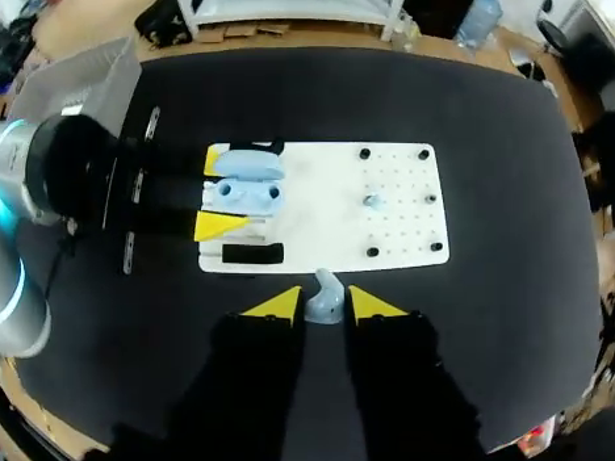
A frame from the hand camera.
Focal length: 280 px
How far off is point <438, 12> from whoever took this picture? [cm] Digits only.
107.5
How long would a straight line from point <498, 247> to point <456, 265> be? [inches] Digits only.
3.0
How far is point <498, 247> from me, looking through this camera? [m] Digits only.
0.317
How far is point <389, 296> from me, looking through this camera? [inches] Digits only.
12.1
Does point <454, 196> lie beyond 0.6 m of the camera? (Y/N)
N.
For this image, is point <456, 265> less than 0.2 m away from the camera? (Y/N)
N.
